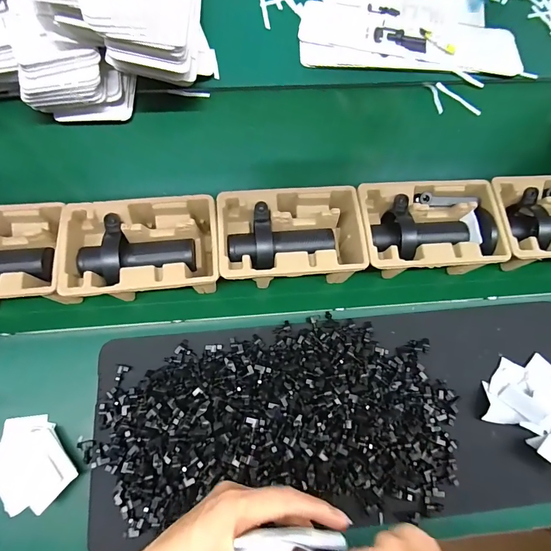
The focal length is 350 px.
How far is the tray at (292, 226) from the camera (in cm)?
57.9
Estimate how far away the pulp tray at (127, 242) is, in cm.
55.2
